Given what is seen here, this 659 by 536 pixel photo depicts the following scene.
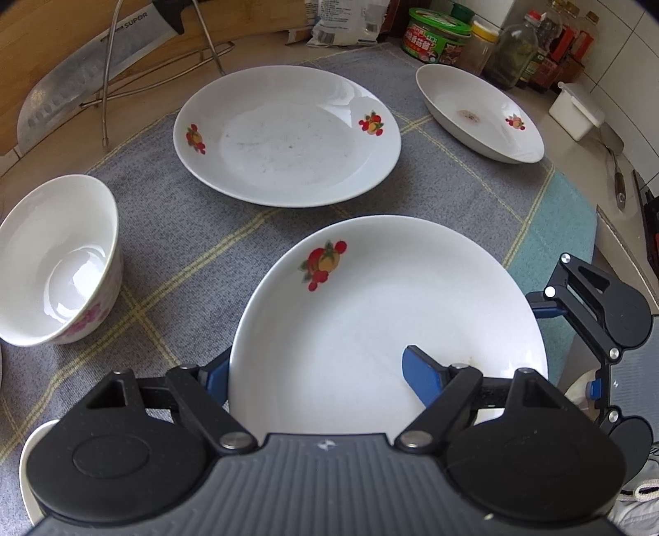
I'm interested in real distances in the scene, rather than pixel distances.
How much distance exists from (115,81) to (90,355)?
0.773 ft

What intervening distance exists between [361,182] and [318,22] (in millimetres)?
307

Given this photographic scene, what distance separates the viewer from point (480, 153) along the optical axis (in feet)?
0.922

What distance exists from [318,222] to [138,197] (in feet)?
0.471

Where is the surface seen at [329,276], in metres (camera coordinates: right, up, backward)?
(0.001, 0.000, -0.156)

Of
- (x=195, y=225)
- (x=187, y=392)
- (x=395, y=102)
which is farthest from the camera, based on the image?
(x=395, y=102)

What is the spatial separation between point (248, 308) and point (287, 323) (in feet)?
0.073

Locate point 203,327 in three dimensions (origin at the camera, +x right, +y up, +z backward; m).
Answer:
(-0.073, -0.031, -0.171)

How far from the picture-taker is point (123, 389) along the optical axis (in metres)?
0.076

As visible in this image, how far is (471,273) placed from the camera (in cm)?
16.5

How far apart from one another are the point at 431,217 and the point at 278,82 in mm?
194

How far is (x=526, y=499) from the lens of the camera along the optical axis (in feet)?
0.112

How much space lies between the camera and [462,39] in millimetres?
331

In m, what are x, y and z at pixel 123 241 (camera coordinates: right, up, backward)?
(-0.146, 0.025, -0.185)

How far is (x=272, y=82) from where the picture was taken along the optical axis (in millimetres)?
252

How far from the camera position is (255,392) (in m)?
0.124

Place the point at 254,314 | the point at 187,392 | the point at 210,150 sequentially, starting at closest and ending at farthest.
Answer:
the point at 187,392
the point at 254,314
the point at 210,150

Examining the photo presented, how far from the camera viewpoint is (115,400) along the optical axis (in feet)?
0.249

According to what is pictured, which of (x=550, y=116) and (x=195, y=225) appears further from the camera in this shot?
(x=550, y=116)

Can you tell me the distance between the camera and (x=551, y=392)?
0.230 ft

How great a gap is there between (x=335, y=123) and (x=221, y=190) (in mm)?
142

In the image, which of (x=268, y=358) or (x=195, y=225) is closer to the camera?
(x=268, y=358)

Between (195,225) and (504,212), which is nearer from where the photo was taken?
(195,225)
